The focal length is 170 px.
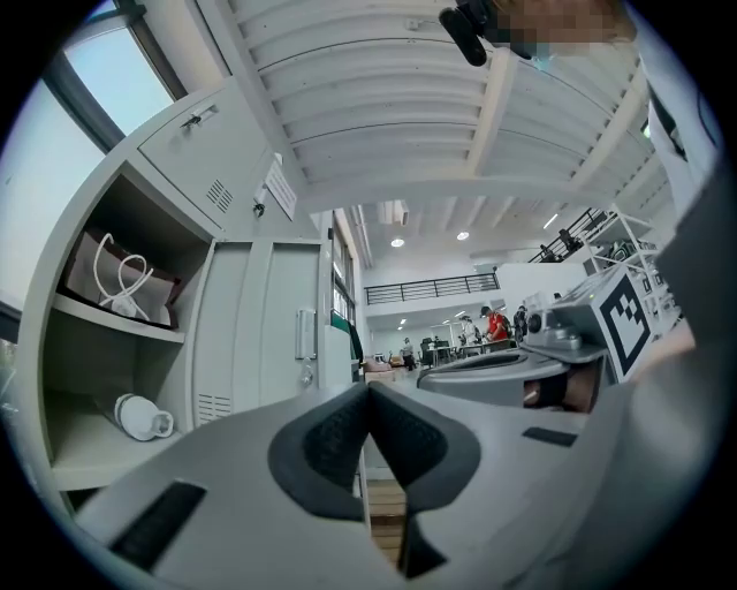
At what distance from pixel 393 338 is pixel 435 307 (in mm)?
2045

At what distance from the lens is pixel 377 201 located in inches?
68.57

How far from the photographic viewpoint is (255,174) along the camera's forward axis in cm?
42.7

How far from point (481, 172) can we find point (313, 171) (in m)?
1.760

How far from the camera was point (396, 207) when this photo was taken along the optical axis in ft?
16.254

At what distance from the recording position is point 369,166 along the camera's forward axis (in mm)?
1565

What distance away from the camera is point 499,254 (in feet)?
20.960

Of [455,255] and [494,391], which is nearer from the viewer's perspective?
[494,391]

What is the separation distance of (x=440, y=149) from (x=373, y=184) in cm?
78.3

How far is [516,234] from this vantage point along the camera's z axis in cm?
598.0

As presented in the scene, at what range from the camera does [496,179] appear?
140.1 cm

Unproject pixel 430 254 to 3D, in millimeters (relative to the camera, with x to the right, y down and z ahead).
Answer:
(2633, -1599, 6899)

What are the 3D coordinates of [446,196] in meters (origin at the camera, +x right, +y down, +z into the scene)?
(0.870, -1.054, 1.667)

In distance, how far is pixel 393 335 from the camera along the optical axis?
6.479 metres

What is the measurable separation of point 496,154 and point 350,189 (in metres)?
1.633

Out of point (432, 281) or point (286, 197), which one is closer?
point (286, 197)

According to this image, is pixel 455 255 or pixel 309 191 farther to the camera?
pixel 455 255

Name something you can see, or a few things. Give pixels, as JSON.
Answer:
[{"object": "open door", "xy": [265, 334]}]
